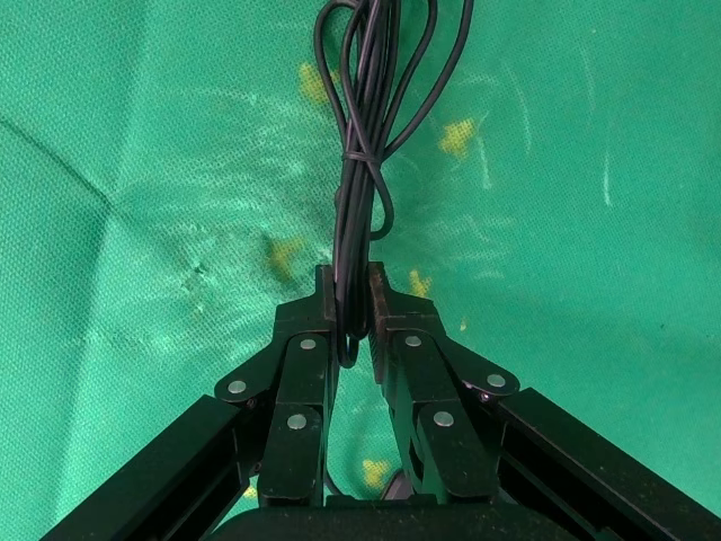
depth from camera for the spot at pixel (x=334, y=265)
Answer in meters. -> 0.147 meters.
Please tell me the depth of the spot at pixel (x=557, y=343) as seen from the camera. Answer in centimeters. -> 22.1 centimeters.
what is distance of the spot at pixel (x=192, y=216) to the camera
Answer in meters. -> 0.162 meters.
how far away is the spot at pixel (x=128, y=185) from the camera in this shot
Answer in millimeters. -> 154 millimeters.
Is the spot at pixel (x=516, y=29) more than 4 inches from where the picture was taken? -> Yes.
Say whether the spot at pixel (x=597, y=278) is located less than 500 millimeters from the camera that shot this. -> Yes.
